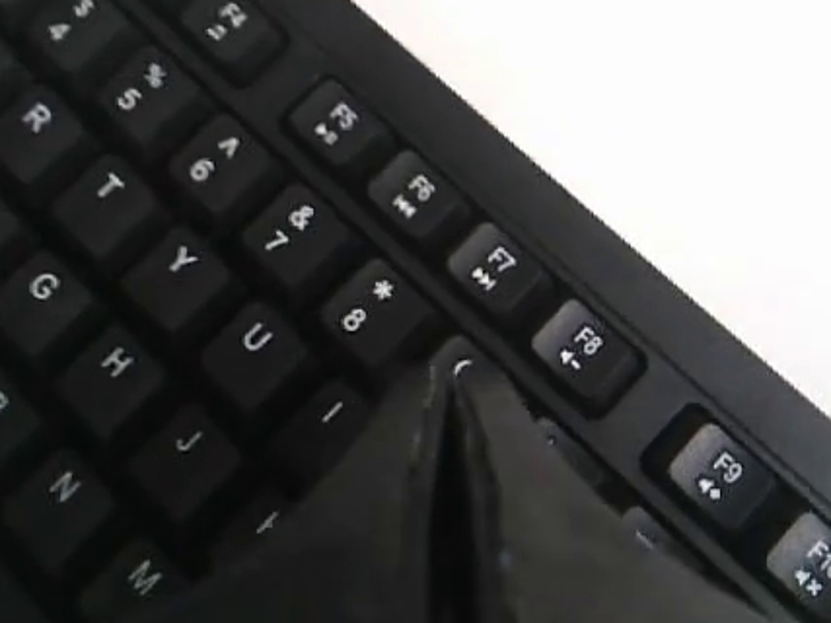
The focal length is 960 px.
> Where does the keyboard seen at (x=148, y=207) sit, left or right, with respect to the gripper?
Left.
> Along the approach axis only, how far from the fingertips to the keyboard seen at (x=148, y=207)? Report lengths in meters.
0.057 m.
